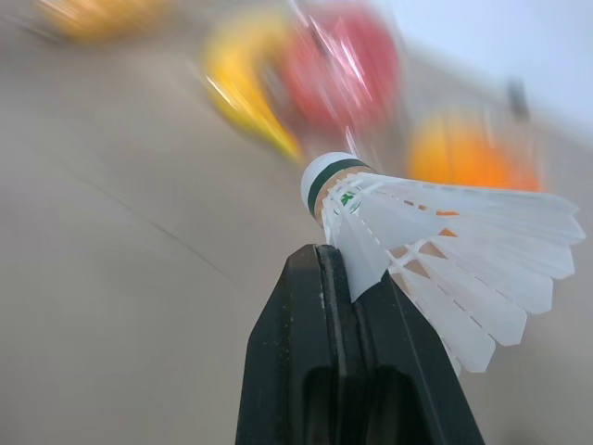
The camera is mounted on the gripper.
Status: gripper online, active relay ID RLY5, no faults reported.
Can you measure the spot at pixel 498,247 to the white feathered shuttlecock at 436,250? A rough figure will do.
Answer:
The vector from the spot at pixel 498,247 to the white feathered shuttlecock at 436,250 has a length of 2 centimeters.
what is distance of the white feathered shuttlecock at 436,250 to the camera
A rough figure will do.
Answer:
Measured from the camera, the white feathered shuttlecock at 436,250 is 11 centimeters away.
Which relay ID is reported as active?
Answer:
RLY5
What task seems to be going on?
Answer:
The gripper seems to be picking up or moving a shuttlecock.
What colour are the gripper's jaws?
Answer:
The gripper's jaws are black.
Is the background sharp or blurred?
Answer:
Blurred
